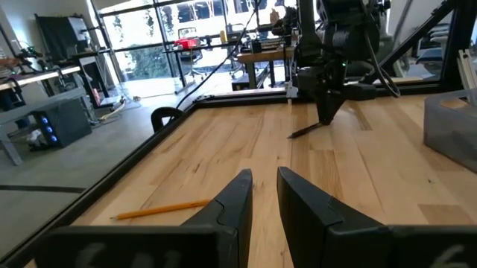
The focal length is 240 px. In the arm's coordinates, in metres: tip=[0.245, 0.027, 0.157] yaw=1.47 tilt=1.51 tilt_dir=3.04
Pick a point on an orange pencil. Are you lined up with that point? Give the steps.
Orange pencil: pixel (173, 208)
Where the gripper would land if it went straight down: below the picture
Offset right in the picture ≈ -0.133 m
Offset up in the picture ≈ 0.200 m
Picture right, in the arm's axes = (cos(yaw), sin(yaw)) = (cos(1.47), sin(1.47)) = (0.101, 0.995)
Picture up, in the arm's axes = (-sin(yaw), cos(yaw)) = (-0.995, 0.101)
Move = offset right × picture right + offset up × picture up = -0.133 × (0.101, 0.995) + 0.200 × (-0.995, 0.101) = (-0.212, -0.112) m
Goal = tip + move = (0.245, 0.027) + (-0.212, -0.112) = (0.033, -0.085) m
Length of the move = √((-0.212)² + (-0.112)²) = 0.240 m
Lined up (within 0.02 m)? 0.240 ≥ 0.02, so no
